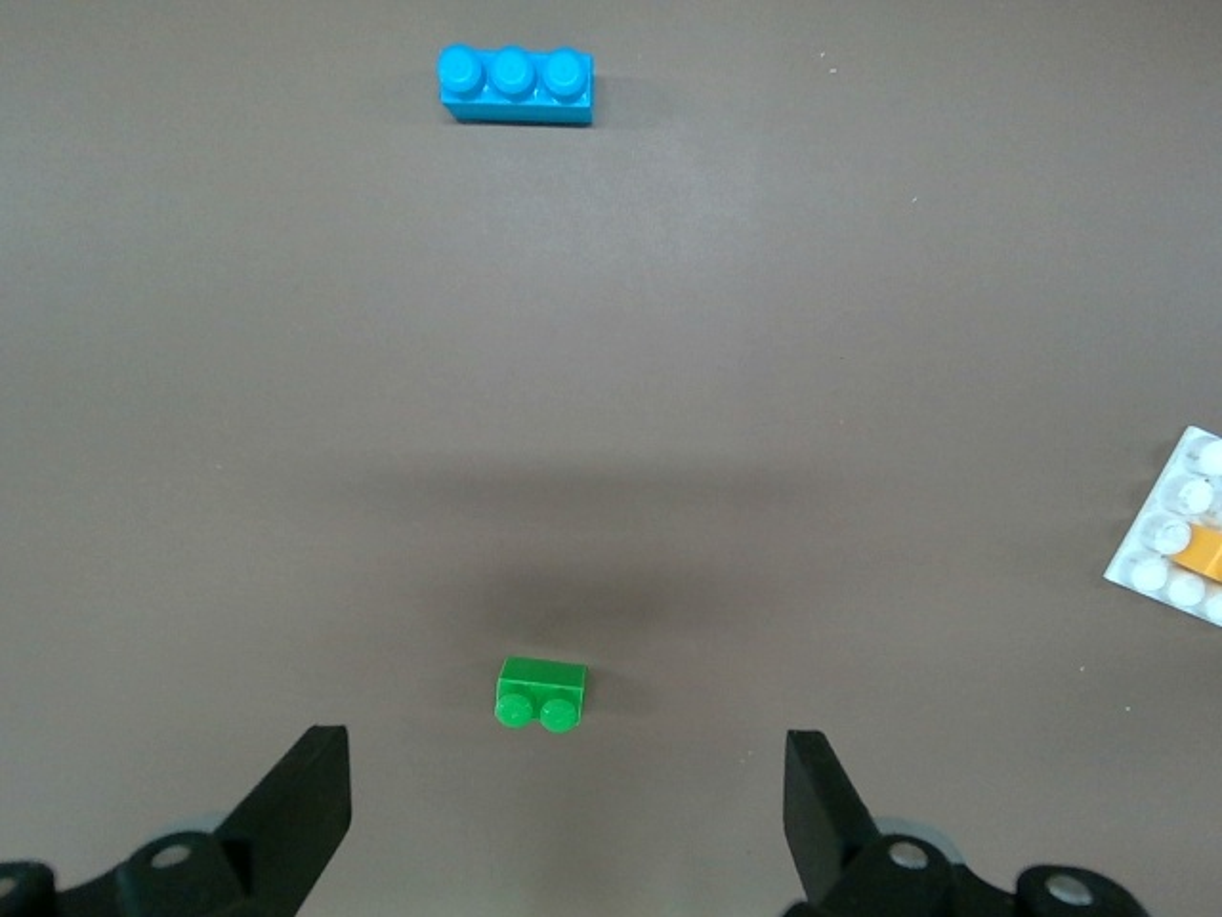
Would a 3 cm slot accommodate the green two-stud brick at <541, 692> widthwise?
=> No.
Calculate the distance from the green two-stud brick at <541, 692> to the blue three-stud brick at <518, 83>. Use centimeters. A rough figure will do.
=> Roughly 40 cm in a straight line.
